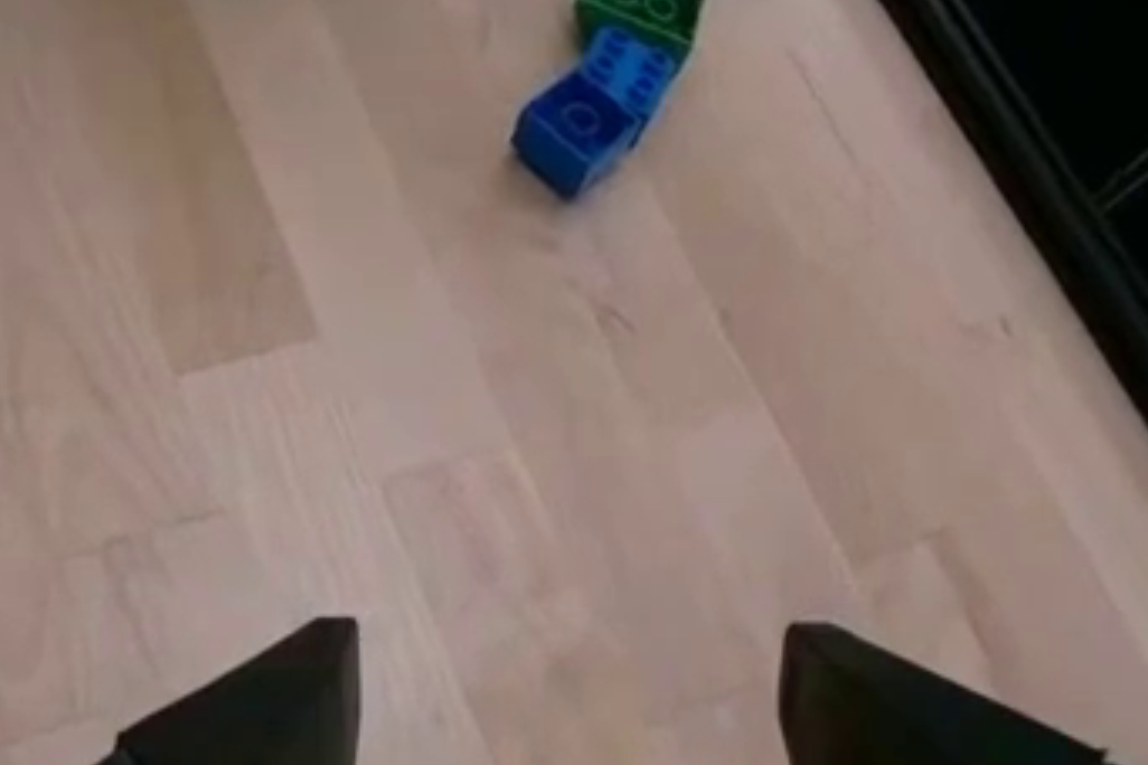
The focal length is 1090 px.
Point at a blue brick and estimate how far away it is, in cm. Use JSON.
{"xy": [629, 65], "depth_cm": 40.3}
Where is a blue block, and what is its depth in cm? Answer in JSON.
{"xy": [579, 129], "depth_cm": 38.4}
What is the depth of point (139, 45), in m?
0.374
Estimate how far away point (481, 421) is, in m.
0.350
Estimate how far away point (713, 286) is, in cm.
39.6
